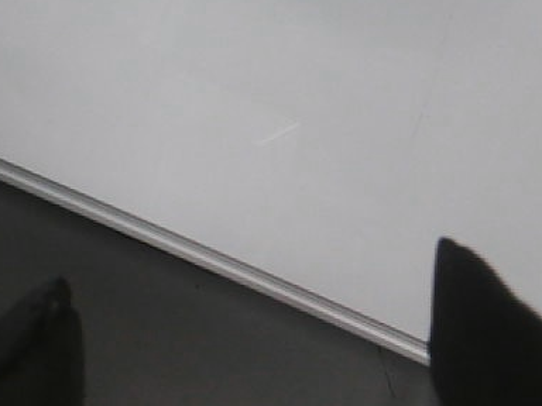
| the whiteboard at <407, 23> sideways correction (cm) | right: 8.1 |
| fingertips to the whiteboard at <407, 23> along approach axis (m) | 0.275 |
